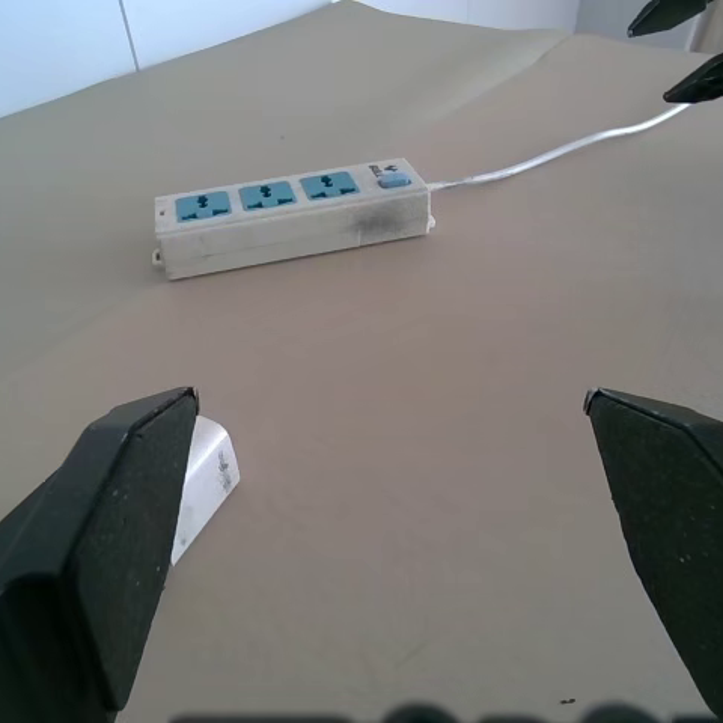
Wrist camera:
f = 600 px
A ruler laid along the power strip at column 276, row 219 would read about 0.169 m.
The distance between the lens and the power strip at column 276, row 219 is 0.360 m.
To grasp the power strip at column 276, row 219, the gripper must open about 0.052 m.
